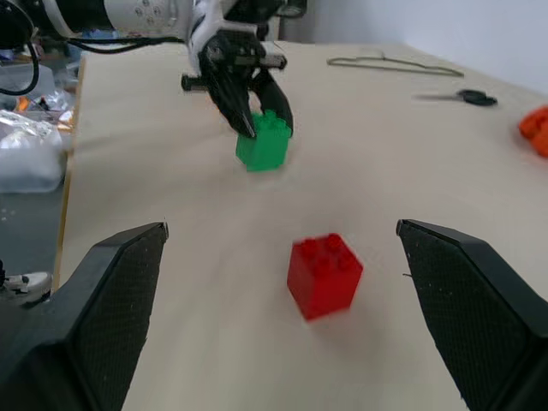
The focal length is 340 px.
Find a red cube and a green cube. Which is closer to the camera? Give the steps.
Red cube: pixel (324, 276), depth ≈ 19.0 cm
Green cube: pixel (261, 153), depth ≈ 32.1 cm
Depths: 19.0 < 32.1
Closer: red cube
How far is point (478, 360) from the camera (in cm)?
6.7
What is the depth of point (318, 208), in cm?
29.7
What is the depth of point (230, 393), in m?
0.169
